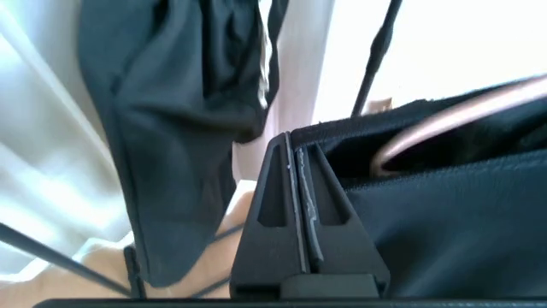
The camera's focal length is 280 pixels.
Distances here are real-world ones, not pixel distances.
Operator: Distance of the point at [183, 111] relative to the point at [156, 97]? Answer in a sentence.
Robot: Measured point to point, the point at [156, 97] and the point at [183, 111] are 3.5 centimeters apart.
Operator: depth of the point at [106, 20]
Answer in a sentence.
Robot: The range from the camera to the point at [106, 20] is 17.1 centimeters.
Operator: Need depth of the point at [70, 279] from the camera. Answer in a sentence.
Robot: The camera's distance to the point at [70, 279] comes out to 106.4 centimeters.
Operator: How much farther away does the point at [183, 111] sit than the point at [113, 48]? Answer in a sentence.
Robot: Measured from the camera, the point at [183, 111] sits behind the point at [113, 48] by 6.6 centimeters.
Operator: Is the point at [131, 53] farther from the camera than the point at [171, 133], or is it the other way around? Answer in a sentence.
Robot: Between the point at [131, 53] and the point at [171, 133], the object deeper in the scene is the point at [171, 133].
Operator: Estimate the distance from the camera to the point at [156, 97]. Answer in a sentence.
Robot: The camera sees the point at [156, 97] at a depth of 21.4 centimeters.
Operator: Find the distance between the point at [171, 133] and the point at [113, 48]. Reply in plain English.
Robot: Straight-line distance, the point at [171, 133] to the point at [113, 48]: 8.4 centimeters.
